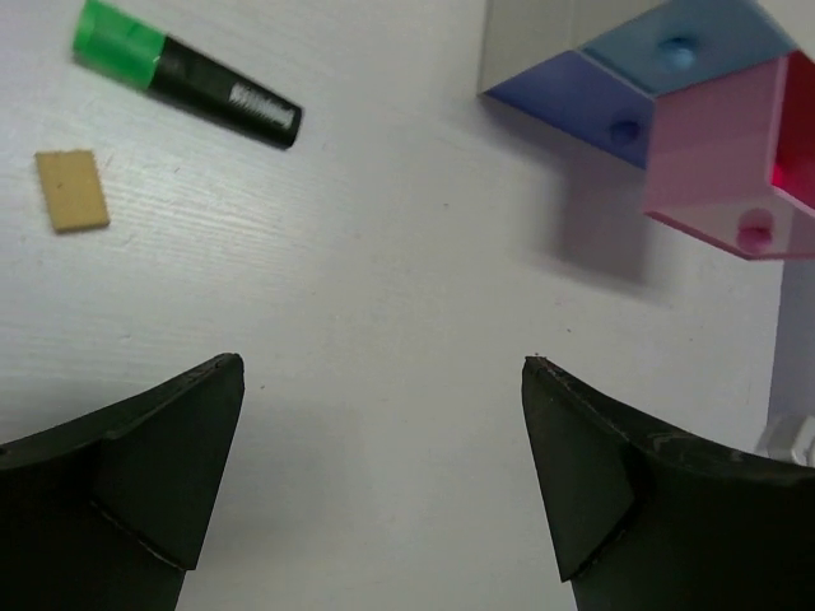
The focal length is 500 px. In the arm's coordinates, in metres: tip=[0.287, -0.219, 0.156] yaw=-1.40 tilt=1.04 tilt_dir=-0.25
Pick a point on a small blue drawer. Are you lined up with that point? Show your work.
Small blue drawer: pixel (675, 49)
Going straight down, the gripper lands at: (240, 345)
Gap right in the image ≈ 0.183 m
Gap up in the image ≈ 0.155 m
Image right, in the arm's axes = (cos(yaw), sin(yaw)) = (cos(-1.40), sin(-1.40)) = (0.170, -0.985)
Image up, in the arm's axes = (-sin(yaw), cos(yaw)) = (0.985, 0.170)
Move = gap right × image right + gap up × image up = 0.183 × (0.170, -0.985) + 0.155 × (0.985, 0.170) = (0.184, -0.154) m
New position = tip + move = (0.287, -0.219) + (0.184, -0.154) = (0.471, -0.373) m
Distance to move = √(0.184² + (-0.154)²) = 0.240 m
Lined up (within 0.02 m)? 0.240 ≥ 0.02, so no
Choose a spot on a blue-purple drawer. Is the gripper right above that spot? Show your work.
Blue-purple drawer: pixel (573, 105)
Going straight down, the gripper lands at: (240, 345)
Gap right in the image ≈ 0.211 m
Gap up in the image ≈ 0.162 m
Image right, in the arm's axes = (cos(yaw), sin(yaw)) = (cos(-1.40), sin(-1.40)) = (0.170, -0.985)
Image up, in the arm's axes = (-sin(yaw), cos(yaw)) = (0.985, 0.170)
Move = gap right × image right + gap up × image up = 0.211 × (0.170, -0.985) + 0.162 × (0.985, 0.170) = (0.195, -0.180) m
New position = tip + move = (0.287, -0.219) + (0.195, -0.180) = (0.482, -0.399) m
Distance to move = √(0.195² + (-0.180)²) = 0.265 m
Lined up (within 0.02 m)? 0.265 ≥ 0.02, so no
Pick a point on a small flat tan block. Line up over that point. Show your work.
Small flat tan block: pixel (71, 191)
Going straight down, the gripper lands at: (240, 345)
Gap right in the image ≈ -0.077 m
Gap up in the image ≈ 0.069 m
Image right, in the arm's axes = (cos(yaw), sin(yaw)) = (cos(-1.40), sin(-1.40)) = (0.170, -0.985)
Image up, in the arm's axes = (-sin(yaw), cos(yaw)) = (0.985, 0.170)
Move = gap right × image right + gap up × image up = -0.077 × (0.170, -0.985) + 0.069 × (0.985, 0.170) = (0.055, 0.088) m
New position = tip + move = (0.287, -0.219) + (0.055, 0.088) = (0.342, -0.131) m
Distance to move = √(0.055² + 0.088²) = 0.104 m
Lined up already (within 0.02 m)? 0.104 ≥ 0.02, so no
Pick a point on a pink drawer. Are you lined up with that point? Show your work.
Pink drawer: pixel (720, 166)
Going straight down, the gripper lands at: (240, 345)
Gap right in the image ≈ 0.221 m
Gap up in the image ≈ 0.099 m
Image right, in the arm's axes = (cos(yaw), sin(yaw)) = (cos(-1.40), sin(-1.40)) = (0.170, -0.985)
Image up, in the arm's axes = (-sin(yaw), cos(yaw)) = (0.985, 0.170)
Move = gap right × image right + gap up × image up = 0.221 × (0.170, -0.985) + 0.099 × (0.985, 0.170) = (0.135, -0.201) m
New position = tip + move = (0.287, -0.219) + (0.135, -0.201) = (0.422, -0.420) m
Distance to move = √(0.135² + (-0.201)²) = 0.242 m
Lined up (within 0.02 m)? 0.242 ≥ 0.02, so no
